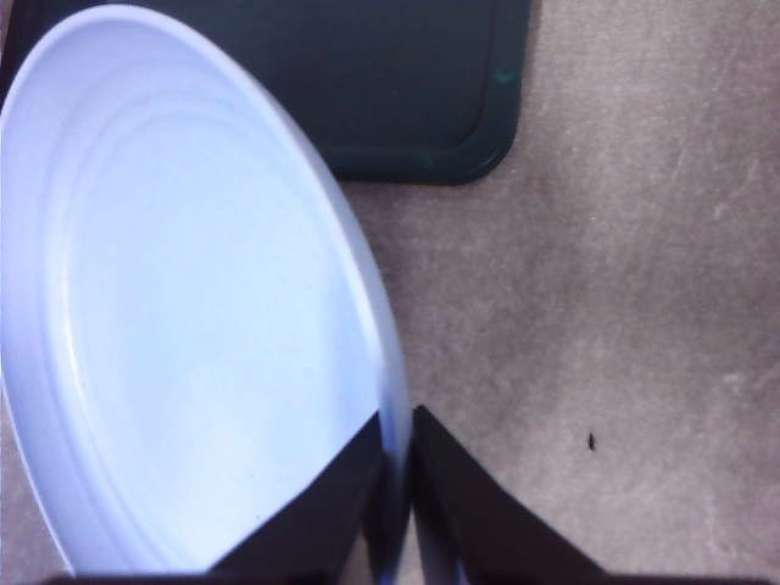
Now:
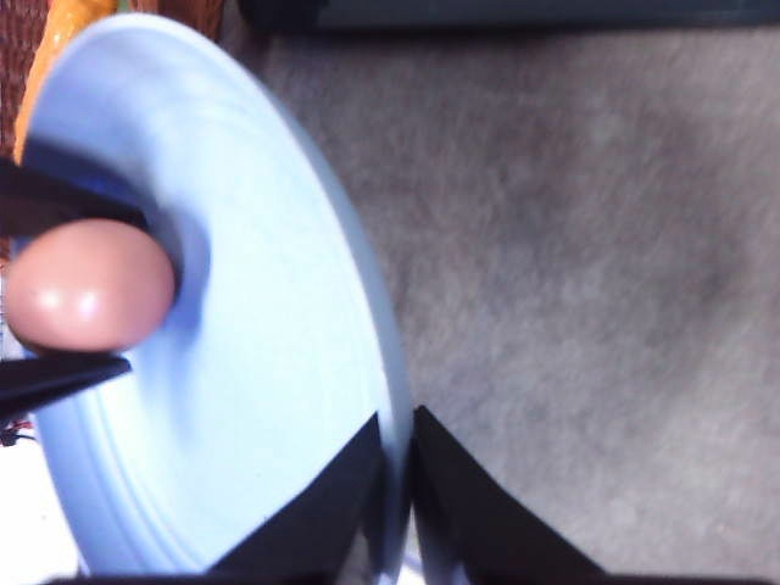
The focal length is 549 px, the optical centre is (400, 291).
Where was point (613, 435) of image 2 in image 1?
hidden
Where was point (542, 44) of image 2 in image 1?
hidden
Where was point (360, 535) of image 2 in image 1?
on the gripper
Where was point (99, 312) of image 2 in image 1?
out of view
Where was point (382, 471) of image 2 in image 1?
on the gripper
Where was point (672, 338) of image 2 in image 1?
hidden
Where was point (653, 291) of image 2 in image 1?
hidden
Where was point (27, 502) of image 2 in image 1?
out of view
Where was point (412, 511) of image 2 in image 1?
on the gripper
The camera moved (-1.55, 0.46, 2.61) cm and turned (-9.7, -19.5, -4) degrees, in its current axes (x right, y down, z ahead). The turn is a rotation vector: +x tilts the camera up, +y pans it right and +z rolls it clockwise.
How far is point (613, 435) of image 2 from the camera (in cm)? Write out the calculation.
Same point in image 1: hidden, so can't triangulate
Depth by eye: about 18.7 cm
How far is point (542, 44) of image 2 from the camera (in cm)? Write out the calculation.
Same point in image 1: hidden, so can't triangulate
Depth by eye: about 20.2 cm
